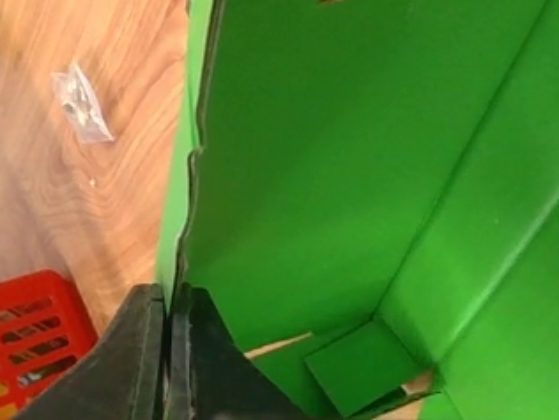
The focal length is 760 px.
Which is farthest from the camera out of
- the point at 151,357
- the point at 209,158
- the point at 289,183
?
the point at 289,183

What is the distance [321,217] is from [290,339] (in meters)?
0.053

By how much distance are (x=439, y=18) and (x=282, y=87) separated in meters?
0.030

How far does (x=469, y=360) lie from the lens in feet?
0.654

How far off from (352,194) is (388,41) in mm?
41

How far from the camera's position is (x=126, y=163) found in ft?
1.156

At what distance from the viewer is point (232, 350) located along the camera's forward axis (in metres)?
0.107

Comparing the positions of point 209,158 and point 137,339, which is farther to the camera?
point 209,158

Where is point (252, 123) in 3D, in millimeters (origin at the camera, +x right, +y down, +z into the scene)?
(-5, -15, 131)

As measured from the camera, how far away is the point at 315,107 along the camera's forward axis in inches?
5.42

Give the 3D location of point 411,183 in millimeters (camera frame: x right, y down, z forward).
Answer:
(29, -6, 177)

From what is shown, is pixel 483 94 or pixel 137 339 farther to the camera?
pixel 483 94

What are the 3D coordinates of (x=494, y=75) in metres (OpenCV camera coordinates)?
(0.042, -0.027, 0.159)

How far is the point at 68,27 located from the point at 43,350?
0.747 ft

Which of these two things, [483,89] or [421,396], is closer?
[483,89]

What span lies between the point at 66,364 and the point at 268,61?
410 mm

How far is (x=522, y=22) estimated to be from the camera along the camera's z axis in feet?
0.488

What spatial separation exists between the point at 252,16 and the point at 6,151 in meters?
0.478

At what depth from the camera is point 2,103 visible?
50.4cm

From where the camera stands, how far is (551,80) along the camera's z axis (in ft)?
0.508

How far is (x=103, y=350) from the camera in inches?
4.12

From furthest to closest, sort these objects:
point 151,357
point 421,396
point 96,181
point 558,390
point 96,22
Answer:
point 96,181 → point 96,22 → point 421,396 → point 558,390 → point 151,357

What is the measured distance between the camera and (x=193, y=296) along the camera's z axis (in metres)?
0.132
